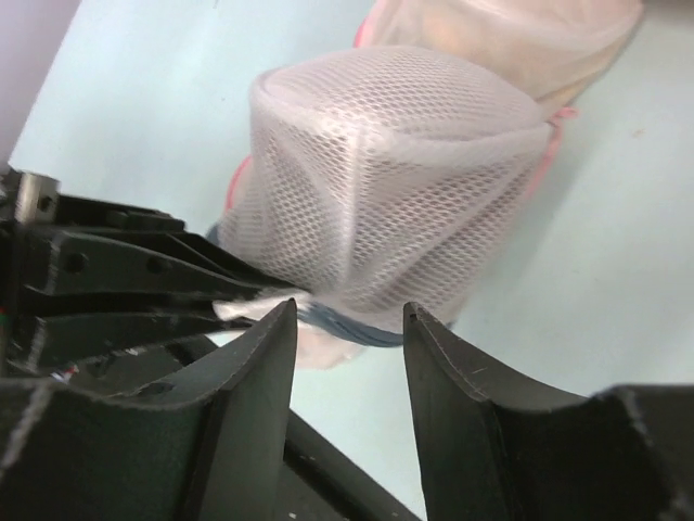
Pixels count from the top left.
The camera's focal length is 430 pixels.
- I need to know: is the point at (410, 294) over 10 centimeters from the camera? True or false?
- True.
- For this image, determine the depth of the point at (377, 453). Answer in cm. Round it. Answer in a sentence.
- The point at (377, 453) is at a depth of 34 centimeters.
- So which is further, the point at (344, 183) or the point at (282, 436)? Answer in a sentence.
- Between the point at (344, 183) and the point at (282, 436), the more distant from the lens is the point at (344, 183).
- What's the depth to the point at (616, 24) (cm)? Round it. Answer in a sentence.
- The estimated depth of the point at (616, 24) from the camera is 27 centimeters.
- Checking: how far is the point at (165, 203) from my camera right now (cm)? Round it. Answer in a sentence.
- In this image, the depth of the point at (165, 203) is roughly 46 centimeters.
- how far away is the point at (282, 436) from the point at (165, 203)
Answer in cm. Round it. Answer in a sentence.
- A straight line from the point at (165, 203) to the point at (282, 436) would be 40 centimeters long.
